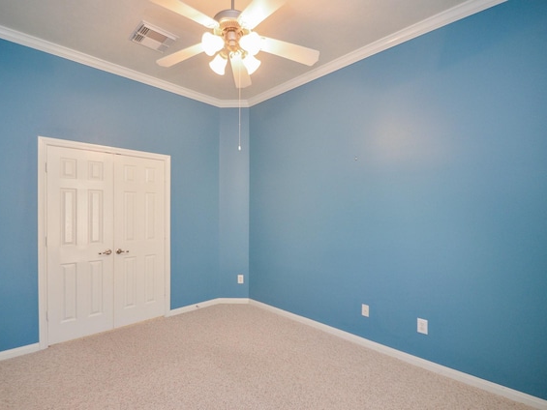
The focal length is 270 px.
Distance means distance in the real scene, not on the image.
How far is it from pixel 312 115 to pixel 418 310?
7.97 feet

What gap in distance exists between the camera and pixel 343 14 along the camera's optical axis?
2360 millimetres

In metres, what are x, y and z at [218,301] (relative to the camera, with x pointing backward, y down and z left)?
(-4.13, 1.48, 0.86)

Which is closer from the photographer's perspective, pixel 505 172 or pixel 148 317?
pixel 505 172

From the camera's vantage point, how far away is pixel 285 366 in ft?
8.05

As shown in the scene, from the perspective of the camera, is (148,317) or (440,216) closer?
(440,216)

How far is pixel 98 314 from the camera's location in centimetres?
299

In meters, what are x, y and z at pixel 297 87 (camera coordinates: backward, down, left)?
(-3.59, -1.55, -0.31)

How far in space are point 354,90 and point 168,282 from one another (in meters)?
3.31

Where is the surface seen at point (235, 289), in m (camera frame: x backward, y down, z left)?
(-4.18, 1.32, 0.60)

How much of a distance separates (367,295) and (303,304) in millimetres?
906

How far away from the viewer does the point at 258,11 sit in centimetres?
161

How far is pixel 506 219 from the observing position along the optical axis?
7.09 feet

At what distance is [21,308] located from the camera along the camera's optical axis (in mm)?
2512

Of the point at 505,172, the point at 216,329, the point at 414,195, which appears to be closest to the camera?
the point at 505,172

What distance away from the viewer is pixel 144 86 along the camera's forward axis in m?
3.40

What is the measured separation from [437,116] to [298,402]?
103 inches

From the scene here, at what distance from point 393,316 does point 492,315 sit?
0.77m

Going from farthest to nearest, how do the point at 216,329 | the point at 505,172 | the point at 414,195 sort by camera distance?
the point at 216,329, the point at 414,195, the point at 505,172

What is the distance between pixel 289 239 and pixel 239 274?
1099 mm

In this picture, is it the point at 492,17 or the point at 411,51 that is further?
the point at 411,51

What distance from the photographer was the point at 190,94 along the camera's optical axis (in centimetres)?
383

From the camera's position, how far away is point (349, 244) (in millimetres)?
3074
